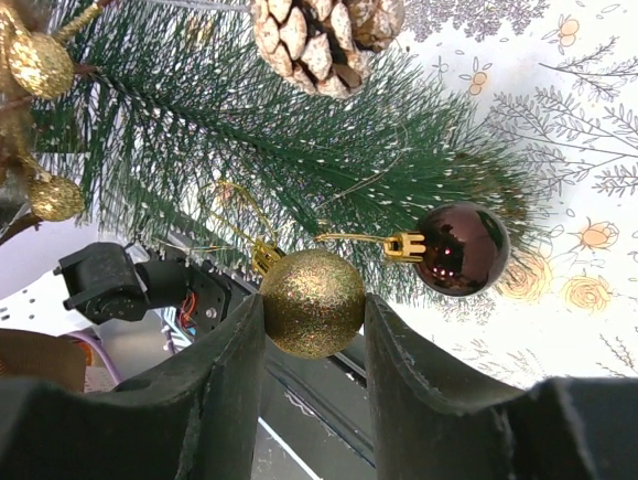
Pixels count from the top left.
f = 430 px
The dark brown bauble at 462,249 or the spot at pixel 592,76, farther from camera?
The spot at pixel 592,76.
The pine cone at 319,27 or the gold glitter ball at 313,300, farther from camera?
The gold glitter ball.
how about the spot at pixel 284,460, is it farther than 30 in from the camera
No.
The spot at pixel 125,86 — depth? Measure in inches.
5.9 in.
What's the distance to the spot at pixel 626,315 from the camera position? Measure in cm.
25.9 cm.
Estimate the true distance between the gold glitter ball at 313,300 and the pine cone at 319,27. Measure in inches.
3.1 in.
